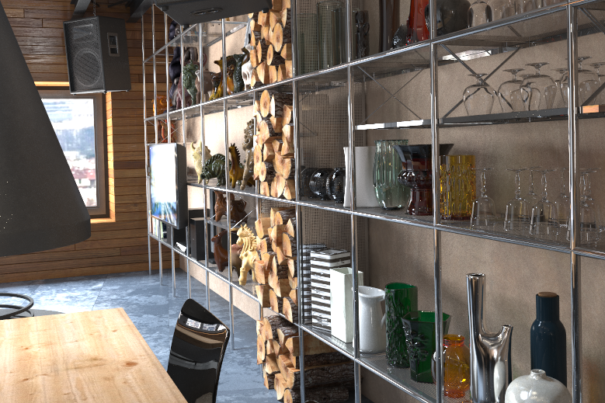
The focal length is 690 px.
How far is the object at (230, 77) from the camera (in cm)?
453.3
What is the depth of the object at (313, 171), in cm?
328.2
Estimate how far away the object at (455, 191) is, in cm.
223.0
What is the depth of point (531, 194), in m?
2.05
